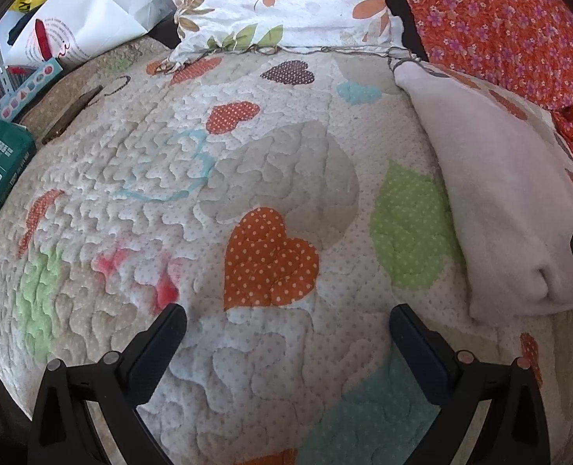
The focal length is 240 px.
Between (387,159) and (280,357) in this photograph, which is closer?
(280,357)

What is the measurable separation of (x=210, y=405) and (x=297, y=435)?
0.04 metres

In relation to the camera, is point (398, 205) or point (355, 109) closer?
point (398, 205)

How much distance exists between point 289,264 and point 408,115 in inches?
7.73

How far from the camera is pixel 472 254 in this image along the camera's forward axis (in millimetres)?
105

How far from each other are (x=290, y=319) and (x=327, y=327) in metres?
0.02

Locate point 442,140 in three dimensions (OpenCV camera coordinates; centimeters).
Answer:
(11.8, -7.1, 14.4)

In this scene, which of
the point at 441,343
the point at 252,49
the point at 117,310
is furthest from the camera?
the point at 252,49

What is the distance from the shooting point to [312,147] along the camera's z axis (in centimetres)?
18.5

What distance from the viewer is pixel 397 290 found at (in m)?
0.12

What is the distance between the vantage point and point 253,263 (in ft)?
0.42

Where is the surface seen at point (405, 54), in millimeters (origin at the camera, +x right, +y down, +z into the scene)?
(198, -300, 284)

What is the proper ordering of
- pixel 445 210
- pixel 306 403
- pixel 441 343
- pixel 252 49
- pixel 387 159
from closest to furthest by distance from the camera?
pixel 441 343
pixel 306 403
pixel 445 210
pixel 387 159
pixel 252 49

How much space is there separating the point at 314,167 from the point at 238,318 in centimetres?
11.6

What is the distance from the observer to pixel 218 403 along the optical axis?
0.296ft

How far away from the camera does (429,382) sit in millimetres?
64

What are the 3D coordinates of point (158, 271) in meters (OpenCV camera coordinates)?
(-0.078, 0.024, 0.131)

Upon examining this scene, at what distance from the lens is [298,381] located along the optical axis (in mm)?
97

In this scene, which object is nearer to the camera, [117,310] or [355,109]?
[117,310]

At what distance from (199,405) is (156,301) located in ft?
0.21

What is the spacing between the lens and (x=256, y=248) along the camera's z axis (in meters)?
0.13

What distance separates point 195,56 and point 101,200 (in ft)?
1.02

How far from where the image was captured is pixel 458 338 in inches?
3.81
